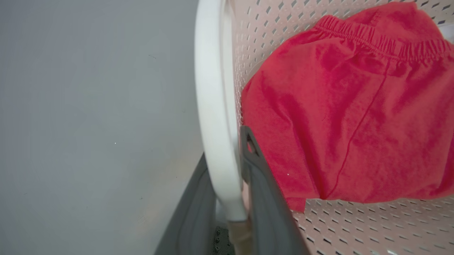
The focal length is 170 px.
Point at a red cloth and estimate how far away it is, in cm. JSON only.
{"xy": [347, 100], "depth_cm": 15.6}
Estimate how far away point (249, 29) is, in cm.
14.1
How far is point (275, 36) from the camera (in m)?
0.165
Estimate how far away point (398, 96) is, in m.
0.147
